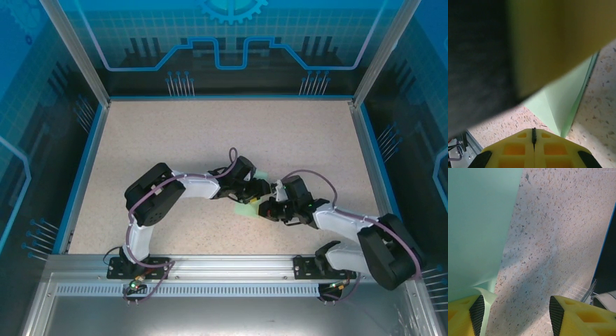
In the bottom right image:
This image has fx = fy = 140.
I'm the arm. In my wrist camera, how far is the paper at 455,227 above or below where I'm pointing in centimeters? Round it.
5 up

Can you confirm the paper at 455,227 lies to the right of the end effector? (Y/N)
N

